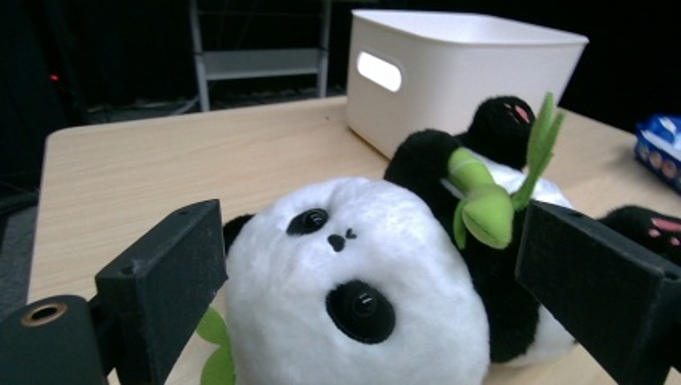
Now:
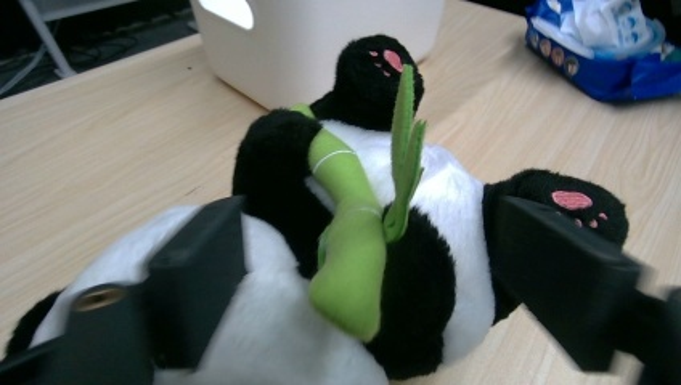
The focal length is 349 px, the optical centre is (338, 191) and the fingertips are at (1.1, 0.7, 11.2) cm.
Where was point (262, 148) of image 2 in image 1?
[418, 147]
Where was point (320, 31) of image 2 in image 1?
[454, 99]
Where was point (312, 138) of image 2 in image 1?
[453, 150]
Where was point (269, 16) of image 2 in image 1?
[416, 82]
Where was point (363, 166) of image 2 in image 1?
[491, 173]
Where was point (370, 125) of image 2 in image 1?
[495, 158]
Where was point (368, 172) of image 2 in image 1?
[495, 178]
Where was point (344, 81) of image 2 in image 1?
[481, 120]
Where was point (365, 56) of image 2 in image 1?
[501, 106]
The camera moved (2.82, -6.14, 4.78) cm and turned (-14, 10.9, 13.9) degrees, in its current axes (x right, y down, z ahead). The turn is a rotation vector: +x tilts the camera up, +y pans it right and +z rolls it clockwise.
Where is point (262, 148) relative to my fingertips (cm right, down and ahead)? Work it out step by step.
Match in image 1: (418, 147)
Lens distortion: small
Without the rotation = (418, 147) rotated by (14, -10.9, -13.9) degrees = (330, 47)
Shift in y = 47 - 148 = -101 px
Pixels from centre = 47 - 191 = -144 px
Depth = (focal length * move down - pixels from centre * move ahead) / shift = (349 * (-6.14) - (-144) * 4.78) / (-101) = (-2142.86 - (-688.32)) / (-101) = -1454.54 / (-101) = 14.4 cm
Right of the camera = (x - centre x) * depth / focal length = (262 - 338) * 14.4 / 349 = -3.1 cm
Down from the camera = (y - centre y) * depth / focal length = (148 - 191) * 14.4 / 349 = -1.8 cm
From the fingertips = (right, down, depth) - fingertips = (-3.1, -1.8, 14.4) - (1.1, 0.7, 11.2) = (-4.2, -2.5, 3.2) cm
If I closed now, would that point be between the fingertips? no
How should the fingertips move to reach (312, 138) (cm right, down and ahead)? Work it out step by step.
Match in image 1: (453, 150)
Lens distortion: small
Without the rotation = (453, 150) rotated by (14, -10.9, -13.9) degrees = (365, 44)
Shift in y = 44 - 138 = -94 px
Pixels from centre = 44 - 191 = -147 px
Depth = (focal length * move down - pixels from centre * move ahead) / shift = (349 * (-6.14) - (-147) * 4.78) / (-94) = (-2142.86 - (-702.66)) / (-94) = -1440.2 / (-94) = 15.3 cm
Right of the camera = (x - centre x) * depth / focal length = (312 - 338) * 15.3 / 349 = -1.1 cm
Down from the camera = (y - centre y) * depth / focal length = (138 - 191) * 15.3 / 349 = -2.3 cm
From the fingertips = (right, down, depth) - fingertips = (-1.1, -2.3, 15.3) - (1.1, 0.7, 11.2) = (-2.2, -3.0, 4.1) cm
If I closed now, would that point be between the fingertips? no
